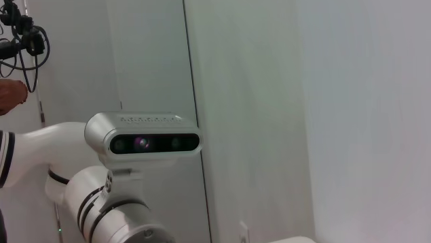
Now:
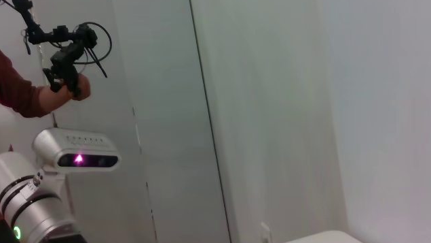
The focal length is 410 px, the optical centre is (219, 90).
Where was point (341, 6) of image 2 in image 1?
[318, 24]
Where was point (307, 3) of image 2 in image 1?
[293, 12]
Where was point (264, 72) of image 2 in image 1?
[250, 76]
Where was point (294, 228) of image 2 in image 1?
[271, 229]
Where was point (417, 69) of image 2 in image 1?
[382, 91]
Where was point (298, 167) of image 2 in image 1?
[277, 170]
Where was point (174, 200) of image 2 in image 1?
[157, 195]
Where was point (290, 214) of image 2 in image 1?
[268, 215]
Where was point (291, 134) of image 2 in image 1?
[272, 138]
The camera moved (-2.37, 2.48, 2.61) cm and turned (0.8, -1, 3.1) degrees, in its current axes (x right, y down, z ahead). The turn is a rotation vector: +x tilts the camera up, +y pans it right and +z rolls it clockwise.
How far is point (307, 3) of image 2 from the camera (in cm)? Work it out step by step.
In image 1: (293, 12)
Lens distortion: small
With the camera's turn undone = (293, 12) rotated by (-0.8, 1, -3.1) degrees = (296, 14)
Parallax in x = 296 − 307 = -11 px
Pixels from centre = 296 − 219 = 77 px
Depth = (focal length × move right − pixels from centre × move ahead) ÷ parallax = (410 × (-2.37) − 77 × 2.61) ÷ (-11) = (-971.7 − 200.97) ÷ (-11) = -1172.67 ÷ (-11) = 106.6 cm
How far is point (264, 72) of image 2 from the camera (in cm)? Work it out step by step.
In image 1: (250, 76)
Lens distortion: small
With the camera's turn undone = (250, 76) rotated by (-0.8, 1, -3.1) degrees = (257, 80)
Parallax in y = 80 − 72 = 8 px, too small to triangulate
Depth by eye ≈ 137.1 cm
